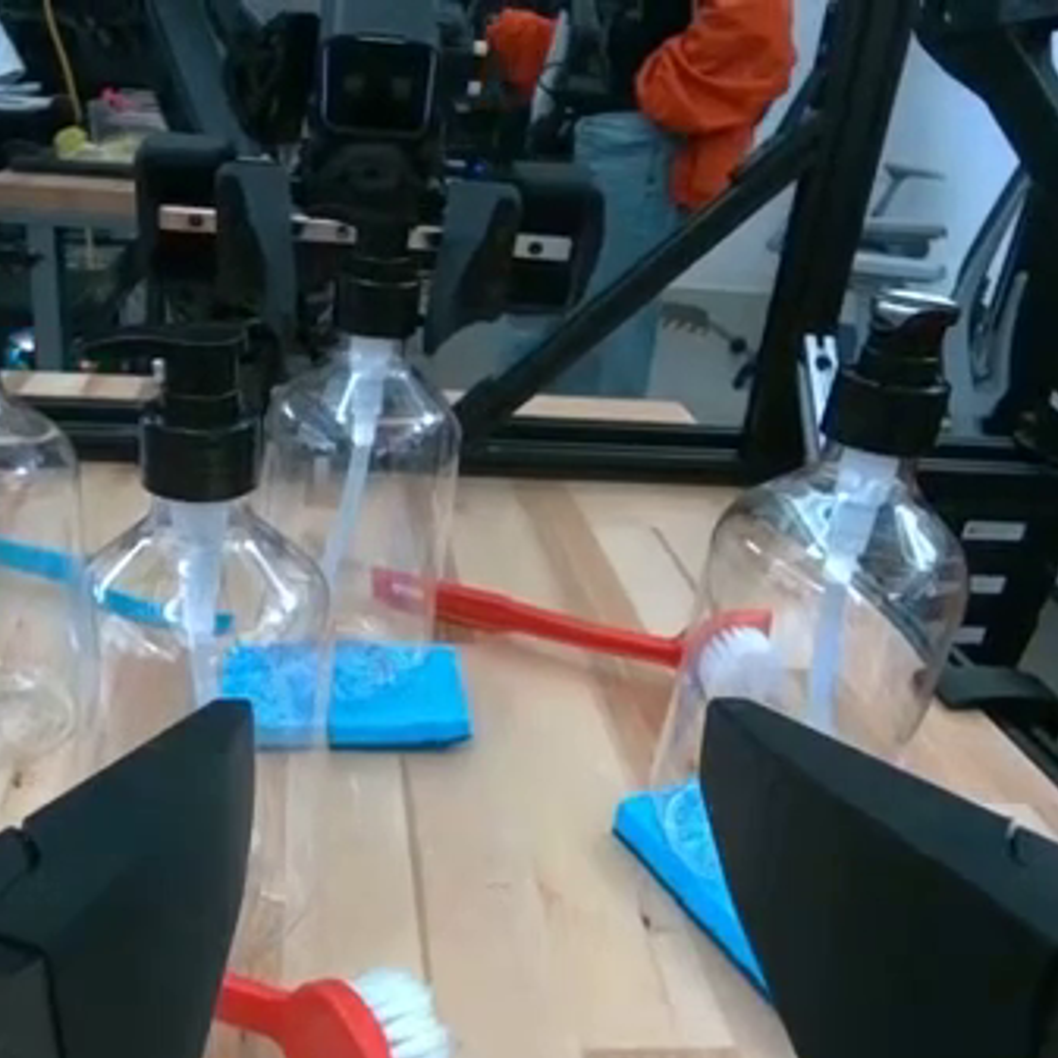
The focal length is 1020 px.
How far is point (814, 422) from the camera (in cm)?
63.1
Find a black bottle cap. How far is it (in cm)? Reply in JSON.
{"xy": [893, 397], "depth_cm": 26.5}
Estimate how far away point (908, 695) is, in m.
0.292
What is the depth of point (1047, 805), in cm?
40.3
